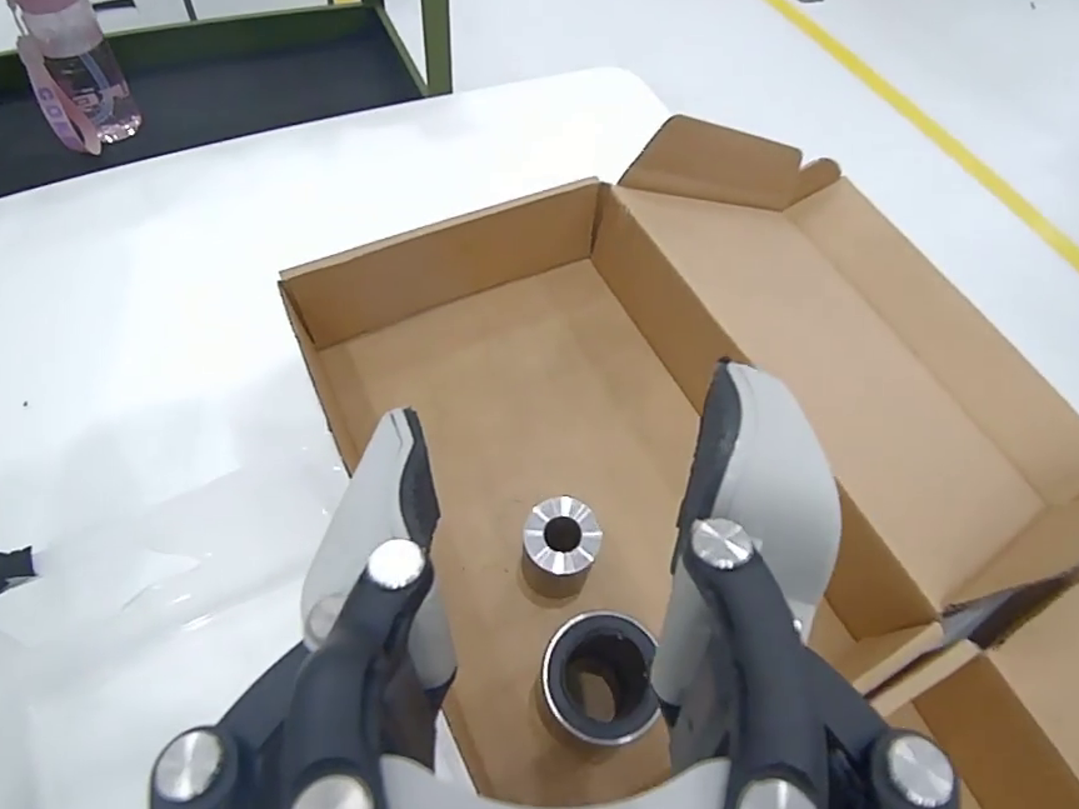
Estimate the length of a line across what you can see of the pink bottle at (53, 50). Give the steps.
Real size: about 8.9 cm
Endpoints: (25, 62), (102, 30)
Size in pixels = sqrt((102 - 25)^2 + (62 - 30)^2) = 83 px
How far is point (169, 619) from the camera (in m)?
0.293
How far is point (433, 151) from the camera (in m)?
0.489
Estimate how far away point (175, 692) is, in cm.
28.3
